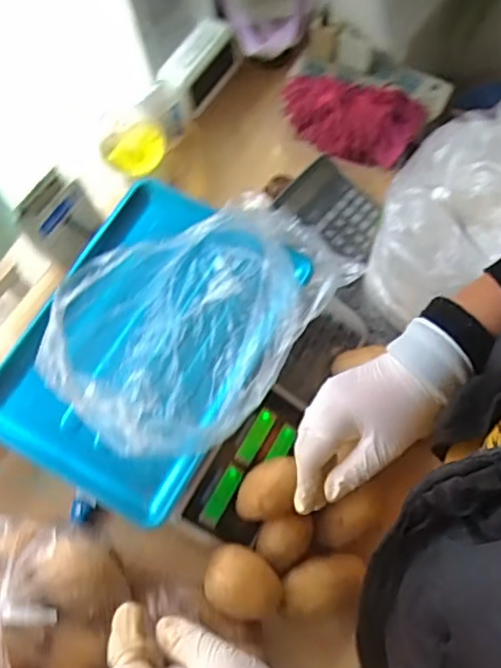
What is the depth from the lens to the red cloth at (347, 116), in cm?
85.3
